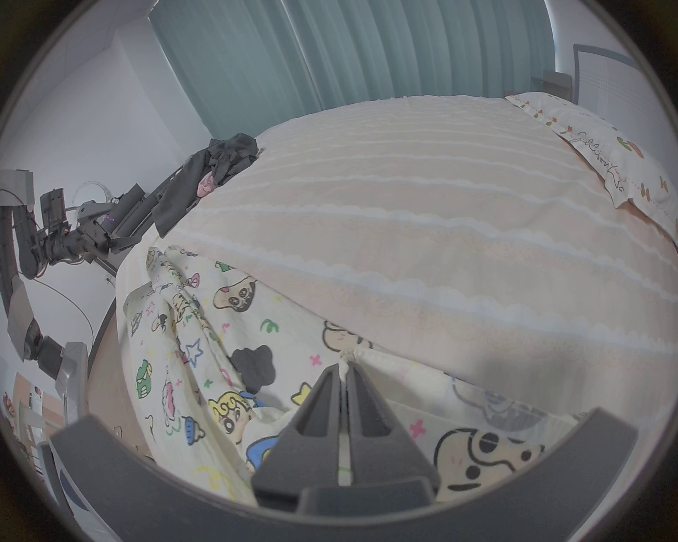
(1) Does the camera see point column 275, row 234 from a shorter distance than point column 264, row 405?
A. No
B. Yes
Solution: A
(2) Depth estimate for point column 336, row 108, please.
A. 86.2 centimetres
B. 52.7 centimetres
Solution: A
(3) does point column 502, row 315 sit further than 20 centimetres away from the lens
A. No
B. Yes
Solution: A
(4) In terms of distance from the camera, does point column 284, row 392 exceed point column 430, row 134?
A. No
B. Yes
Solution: A
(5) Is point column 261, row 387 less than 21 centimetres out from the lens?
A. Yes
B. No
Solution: A
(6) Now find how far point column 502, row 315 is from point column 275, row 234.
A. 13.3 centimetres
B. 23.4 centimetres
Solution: B
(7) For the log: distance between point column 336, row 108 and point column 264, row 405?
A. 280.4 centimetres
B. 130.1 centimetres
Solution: B
